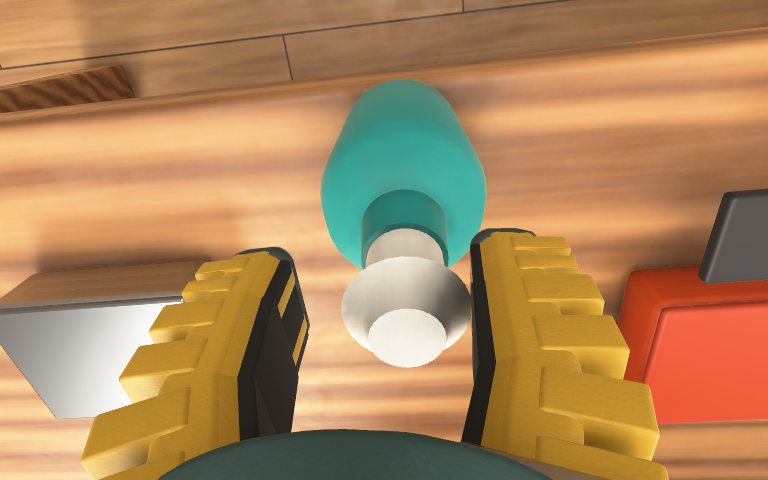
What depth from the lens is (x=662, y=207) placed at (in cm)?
30.6

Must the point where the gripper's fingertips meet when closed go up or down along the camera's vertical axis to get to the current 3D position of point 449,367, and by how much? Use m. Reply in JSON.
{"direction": "down", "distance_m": 0.103}

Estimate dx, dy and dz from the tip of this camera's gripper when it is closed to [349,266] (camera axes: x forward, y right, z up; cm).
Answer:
(22.2, -2.8, -0.4)

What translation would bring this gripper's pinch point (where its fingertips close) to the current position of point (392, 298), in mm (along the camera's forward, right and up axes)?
(-3, 3, 2)

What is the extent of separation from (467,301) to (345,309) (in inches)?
1.44

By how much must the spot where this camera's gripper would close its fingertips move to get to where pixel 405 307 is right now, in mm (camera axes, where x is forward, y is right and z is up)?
(-6, 6, 0)

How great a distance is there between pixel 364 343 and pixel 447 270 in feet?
0.118

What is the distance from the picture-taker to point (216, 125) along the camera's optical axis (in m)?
0.285

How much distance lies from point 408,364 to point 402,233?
0.044 metres

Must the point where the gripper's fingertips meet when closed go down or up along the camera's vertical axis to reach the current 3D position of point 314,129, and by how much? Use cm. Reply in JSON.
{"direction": "up", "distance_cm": 9.4}

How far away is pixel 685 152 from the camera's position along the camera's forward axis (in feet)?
0.935

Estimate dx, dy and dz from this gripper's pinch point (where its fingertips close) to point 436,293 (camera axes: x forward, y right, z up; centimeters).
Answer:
(0.0, 1.5, 0.3)

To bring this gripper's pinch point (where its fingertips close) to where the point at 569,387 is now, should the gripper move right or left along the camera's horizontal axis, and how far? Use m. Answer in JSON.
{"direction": "right", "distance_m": 0.030}

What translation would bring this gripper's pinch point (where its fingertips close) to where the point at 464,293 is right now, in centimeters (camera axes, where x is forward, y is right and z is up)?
(0.4, 2.4, 0.3)

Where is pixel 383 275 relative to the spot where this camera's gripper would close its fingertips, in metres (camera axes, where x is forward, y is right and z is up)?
(0.000, 0.000, 0.008)

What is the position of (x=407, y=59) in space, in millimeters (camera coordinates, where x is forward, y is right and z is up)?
(960, 55, 419)

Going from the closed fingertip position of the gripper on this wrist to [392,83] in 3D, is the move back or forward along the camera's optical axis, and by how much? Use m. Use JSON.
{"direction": "forward", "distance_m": 0.139}

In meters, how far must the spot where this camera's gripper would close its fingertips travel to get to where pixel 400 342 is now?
0.012

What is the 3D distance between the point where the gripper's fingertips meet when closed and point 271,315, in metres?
0.033

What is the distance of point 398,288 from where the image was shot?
0.379ft
